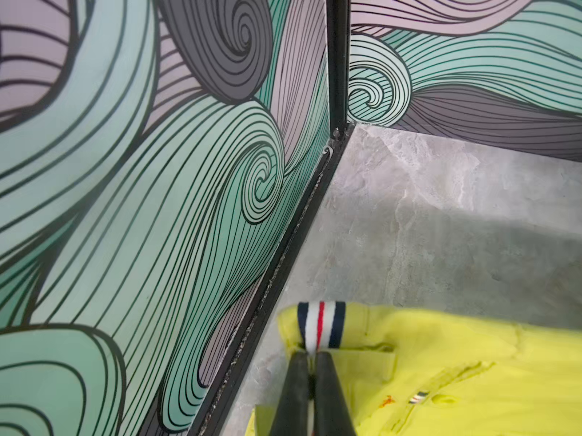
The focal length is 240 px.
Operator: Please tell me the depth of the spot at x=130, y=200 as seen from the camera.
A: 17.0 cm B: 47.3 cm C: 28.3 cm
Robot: A
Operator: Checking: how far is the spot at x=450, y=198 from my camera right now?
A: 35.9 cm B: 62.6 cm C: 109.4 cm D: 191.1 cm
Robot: A
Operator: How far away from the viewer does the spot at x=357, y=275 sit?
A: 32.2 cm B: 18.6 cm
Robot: A
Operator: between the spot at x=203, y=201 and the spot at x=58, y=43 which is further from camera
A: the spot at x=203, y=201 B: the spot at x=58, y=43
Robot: A
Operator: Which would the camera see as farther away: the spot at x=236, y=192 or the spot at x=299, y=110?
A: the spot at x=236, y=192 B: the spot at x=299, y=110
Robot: B
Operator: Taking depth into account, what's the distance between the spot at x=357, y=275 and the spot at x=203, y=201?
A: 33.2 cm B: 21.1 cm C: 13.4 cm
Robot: B
